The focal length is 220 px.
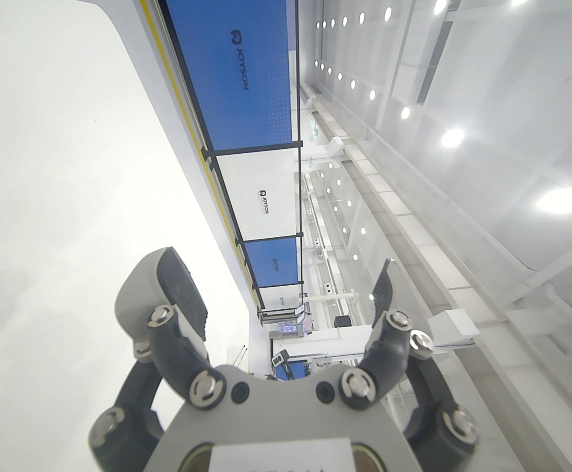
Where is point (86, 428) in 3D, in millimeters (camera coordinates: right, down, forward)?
(-202, 187, 197)

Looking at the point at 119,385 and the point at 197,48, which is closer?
the point at 119,385

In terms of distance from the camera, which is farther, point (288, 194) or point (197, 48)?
point (288, 194)

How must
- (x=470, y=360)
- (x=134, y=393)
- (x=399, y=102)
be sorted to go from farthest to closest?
(x=399, y=102) → (x=470, y=360) → (x=134, y=393)

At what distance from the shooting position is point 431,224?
3.576 metres

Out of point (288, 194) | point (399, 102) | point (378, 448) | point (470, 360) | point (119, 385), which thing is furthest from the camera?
point (399, 102)

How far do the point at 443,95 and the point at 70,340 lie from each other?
175.23 inches

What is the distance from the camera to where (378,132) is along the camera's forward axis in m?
4.484

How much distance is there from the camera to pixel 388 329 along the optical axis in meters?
0.076

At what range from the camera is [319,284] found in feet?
17.641

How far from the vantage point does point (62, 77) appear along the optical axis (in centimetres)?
19.8

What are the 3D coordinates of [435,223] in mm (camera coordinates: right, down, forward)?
(2669, -416, 3475)

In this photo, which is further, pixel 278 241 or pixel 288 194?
pixel 278 241

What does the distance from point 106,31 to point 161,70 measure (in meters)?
1.599

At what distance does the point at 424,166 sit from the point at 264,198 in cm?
300.8

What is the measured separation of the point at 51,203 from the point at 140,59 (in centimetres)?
159.8

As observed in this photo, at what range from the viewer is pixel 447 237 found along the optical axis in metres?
3.300

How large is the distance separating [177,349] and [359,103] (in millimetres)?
6325

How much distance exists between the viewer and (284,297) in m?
4.176

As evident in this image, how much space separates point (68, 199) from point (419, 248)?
13.554 ft

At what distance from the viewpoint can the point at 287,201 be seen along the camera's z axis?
2.497m

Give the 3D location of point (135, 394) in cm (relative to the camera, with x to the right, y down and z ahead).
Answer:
(-5.2, 5.2, 7.1)

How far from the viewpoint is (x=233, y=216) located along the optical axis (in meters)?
2.588
